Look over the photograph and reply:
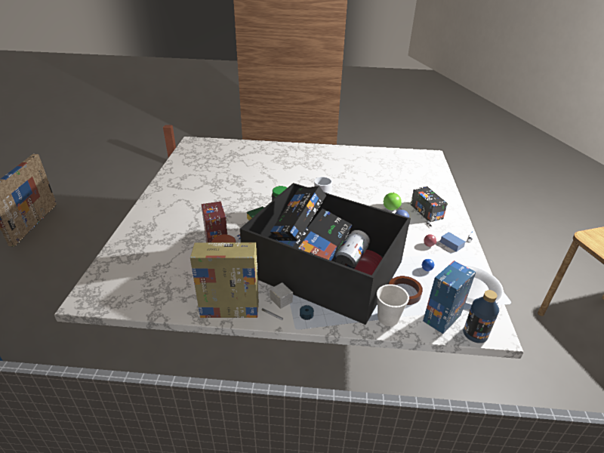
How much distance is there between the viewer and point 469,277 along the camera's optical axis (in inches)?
42.59

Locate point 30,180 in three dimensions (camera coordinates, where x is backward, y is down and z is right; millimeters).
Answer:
(-2426, -256, -1522)

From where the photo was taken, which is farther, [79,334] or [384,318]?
[79,334]

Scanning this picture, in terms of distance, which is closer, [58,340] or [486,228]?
[58,340]

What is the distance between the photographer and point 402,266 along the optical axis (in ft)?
4.456

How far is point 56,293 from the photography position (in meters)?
2.063

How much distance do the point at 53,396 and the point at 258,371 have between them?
102.7 cm

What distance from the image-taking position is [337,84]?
9.215 ft

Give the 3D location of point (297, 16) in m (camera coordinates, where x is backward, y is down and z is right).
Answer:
(-2.593, -1.260, -0.029)

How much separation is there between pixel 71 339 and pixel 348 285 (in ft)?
4.473

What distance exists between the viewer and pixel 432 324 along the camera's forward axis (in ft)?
3.781

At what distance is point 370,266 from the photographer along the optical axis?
1.344 metres

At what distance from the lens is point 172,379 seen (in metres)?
0.747

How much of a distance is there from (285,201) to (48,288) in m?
1.404

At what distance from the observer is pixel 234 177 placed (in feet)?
5.877

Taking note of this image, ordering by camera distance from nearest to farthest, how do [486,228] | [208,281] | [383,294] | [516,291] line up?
1. [208,281]
2. [383,294]
3. [516,291]
4. [486,228]

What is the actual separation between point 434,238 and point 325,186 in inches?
16.79
